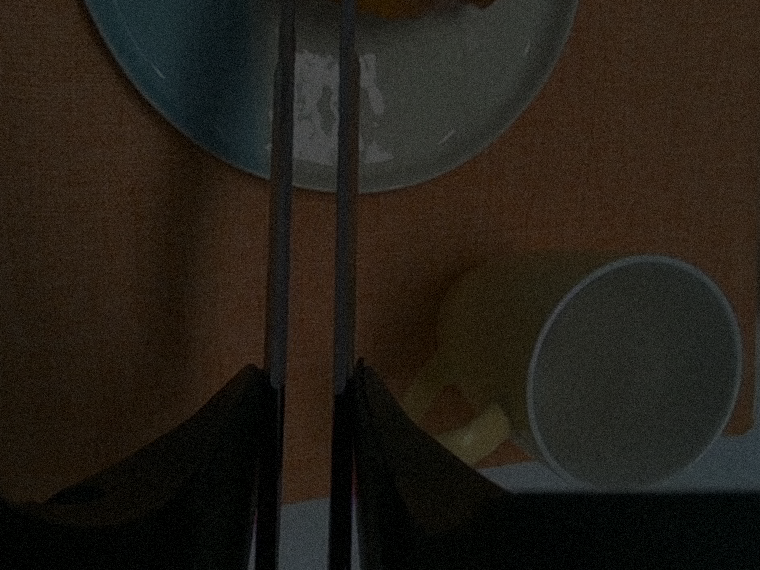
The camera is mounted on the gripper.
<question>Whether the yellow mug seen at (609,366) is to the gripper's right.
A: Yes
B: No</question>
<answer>A</answer>
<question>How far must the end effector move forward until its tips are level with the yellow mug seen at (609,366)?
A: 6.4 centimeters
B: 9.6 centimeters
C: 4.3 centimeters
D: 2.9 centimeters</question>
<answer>A</answer>
